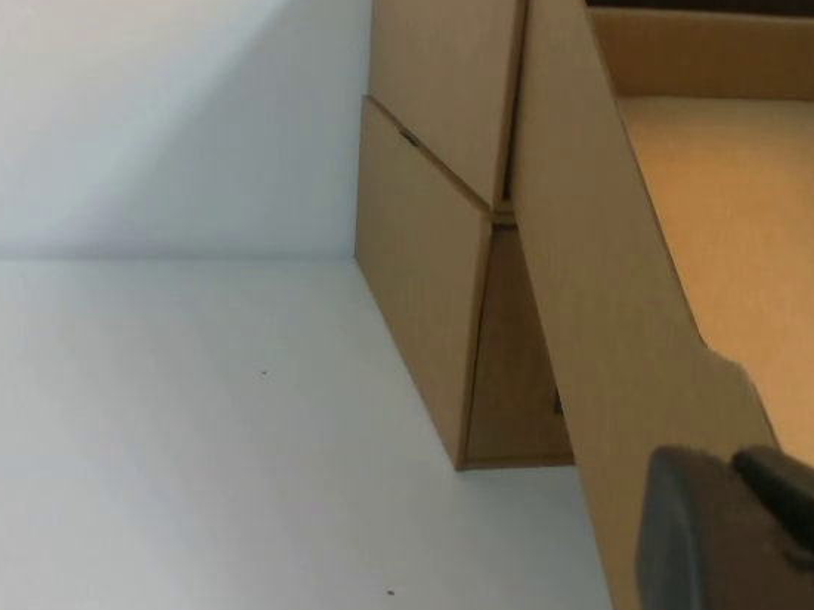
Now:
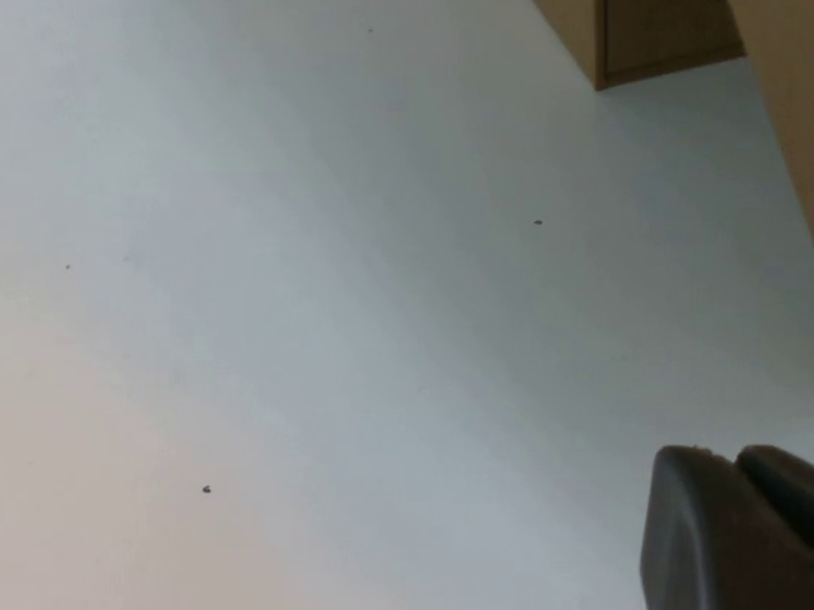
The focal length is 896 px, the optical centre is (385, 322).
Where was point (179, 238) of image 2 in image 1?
[42, 549]
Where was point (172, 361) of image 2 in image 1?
out of view
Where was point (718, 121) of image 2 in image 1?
[556, 522]
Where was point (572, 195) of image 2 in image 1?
[425, 569]
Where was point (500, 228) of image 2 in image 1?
[356, 591]
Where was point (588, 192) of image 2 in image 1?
[440, 569]
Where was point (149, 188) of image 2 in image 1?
[24, 491]
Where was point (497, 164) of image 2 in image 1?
[361, 526]
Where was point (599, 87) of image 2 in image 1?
[459, 468]
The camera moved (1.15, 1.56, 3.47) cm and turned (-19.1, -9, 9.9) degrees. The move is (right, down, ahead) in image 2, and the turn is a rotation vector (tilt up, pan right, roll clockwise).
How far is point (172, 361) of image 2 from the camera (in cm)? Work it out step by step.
Match in image 1: out of view, so can't triangulate
Depth by eye ≈ 31.2 cm
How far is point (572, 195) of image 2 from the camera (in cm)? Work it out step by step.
Match in image 1: (425, 569)
Lens distortion: small
With the camera's turn undone = (425, 569) rotated by (19.1, 9, -9.9) degrees = (581, 244)
Shift in y = 244 - 195 = 49 px
Pixels from centre = 244 - 322 = -78 px
Depth = (focal length · move down - pixels from centre · move ahead) / shift = (896 · 1.56 - (-78) · 3.47) / 49 = (1397.76 - (-270.66)) / 49 = 1668.42 / 49 = 34.0 cm
